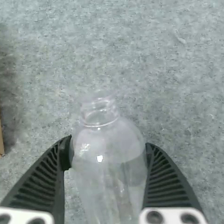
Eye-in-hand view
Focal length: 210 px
### is the spot at pixel x=75, y=80 nearer to camera compared to the spot at pixel x=26, y=163
a) Yes
b) No
b

### The spot at pixel x=172, y=216 is how far from the spot at pixel x=75, y=80?
a) 0.09 meters
b) 0.19 meters
b

### How much farther into the scene does the spot at pixel x=164, y=89 lie than the spot at pixel x=130, y=169?
a) 0.17 meters
b) 0.28 meters
c) 0.10 meters
c

### Find the distance between the spot at pixel x=172, y=216 and the camera.
a) 0.15 meters
b) 0.07 meters
c) 0.03 meters
d) 0.02 meters
b

### What's the z-distance of the spot at pixel x=111, y=24 from the camera?
a) 0.26 meters
b) 0.13 meters
c) 0.04 meters
d) 0.07 meters
a

### If I drew a straight line from the spot at pixel x=130, y=169 to the spot at pixel x=164, y=89, how long would it be?
a) 0.08 meters
b) 0.20 meters
c) 0.05 meters
d) 0.13 meters
d

### Tell me how far into the scene the spot at pixel x=174, y=74 sits, measured from the camera.
a) 0.24 meters
b) 0.42 meters
a

### What is the true 3D distance from the spot at pixel x=111, y=24 to the spot at pixel x=26, y=163?
a) 0.19 meters
b) 0.10 meters
c) 0.06 meters
a

